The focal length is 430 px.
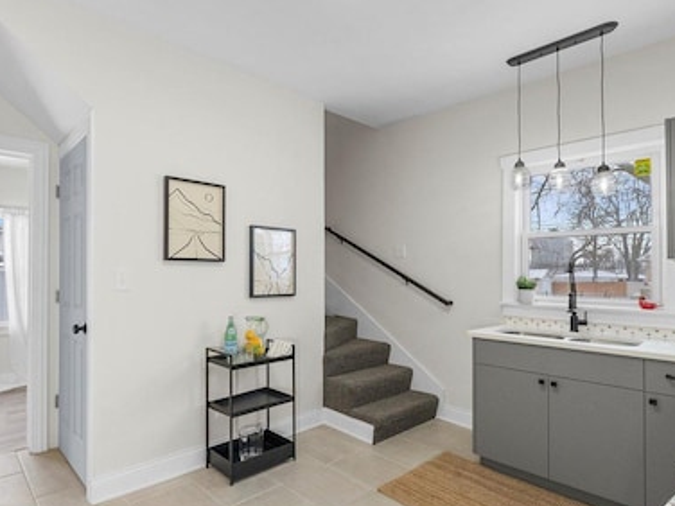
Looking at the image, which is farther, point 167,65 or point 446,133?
point 446,133

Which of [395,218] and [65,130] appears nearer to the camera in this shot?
[65,130]

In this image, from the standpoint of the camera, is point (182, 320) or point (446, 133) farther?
point (446, 133)

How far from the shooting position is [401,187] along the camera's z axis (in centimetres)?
429

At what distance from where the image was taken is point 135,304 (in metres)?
2.51

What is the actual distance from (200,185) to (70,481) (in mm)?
2038

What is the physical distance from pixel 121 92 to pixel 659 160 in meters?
3.41

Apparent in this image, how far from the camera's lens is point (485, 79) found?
11.4 ft

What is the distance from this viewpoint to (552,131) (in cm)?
341

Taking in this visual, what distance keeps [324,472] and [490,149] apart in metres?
2.79

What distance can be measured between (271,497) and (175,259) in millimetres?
1561

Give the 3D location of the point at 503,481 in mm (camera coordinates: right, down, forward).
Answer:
(1022, 1452, 2728)

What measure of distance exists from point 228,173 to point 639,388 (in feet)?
9.07

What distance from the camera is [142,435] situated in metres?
2.47

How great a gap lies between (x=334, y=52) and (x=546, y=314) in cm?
243

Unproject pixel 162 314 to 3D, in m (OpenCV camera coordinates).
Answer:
(-1.13, 0.40, 2.63)

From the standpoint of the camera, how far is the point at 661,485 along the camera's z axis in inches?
89.7

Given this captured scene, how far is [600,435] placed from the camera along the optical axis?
2.49 m

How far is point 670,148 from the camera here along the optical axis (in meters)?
2.62

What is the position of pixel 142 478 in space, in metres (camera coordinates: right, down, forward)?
(-1.20, 1.38, 2.43)

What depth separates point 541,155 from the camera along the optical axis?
11.3 ft

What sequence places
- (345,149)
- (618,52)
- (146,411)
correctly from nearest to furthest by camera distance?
1. (146,411)
2. (618,52)
3. (345,149)

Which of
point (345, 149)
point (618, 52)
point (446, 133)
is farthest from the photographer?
point (345, 149)
